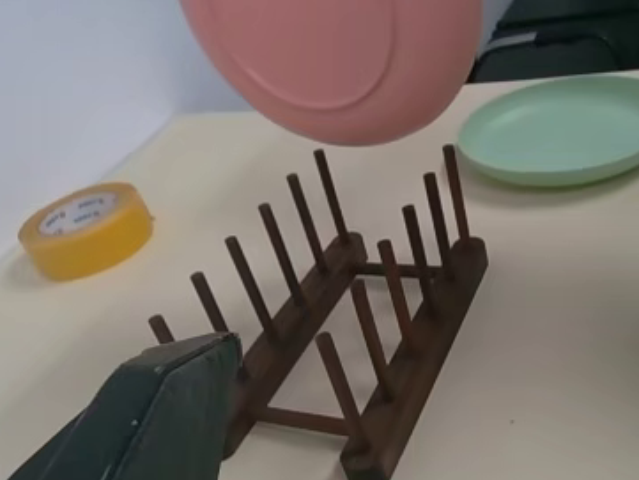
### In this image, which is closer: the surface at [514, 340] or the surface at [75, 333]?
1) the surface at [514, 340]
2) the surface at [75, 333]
1

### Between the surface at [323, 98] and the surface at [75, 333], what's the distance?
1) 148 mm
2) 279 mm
2

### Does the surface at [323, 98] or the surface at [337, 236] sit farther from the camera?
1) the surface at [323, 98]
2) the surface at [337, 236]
2

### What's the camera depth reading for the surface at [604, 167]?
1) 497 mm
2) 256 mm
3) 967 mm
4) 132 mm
1

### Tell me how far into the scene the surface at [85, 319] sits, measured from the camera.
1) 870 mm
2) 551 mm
2

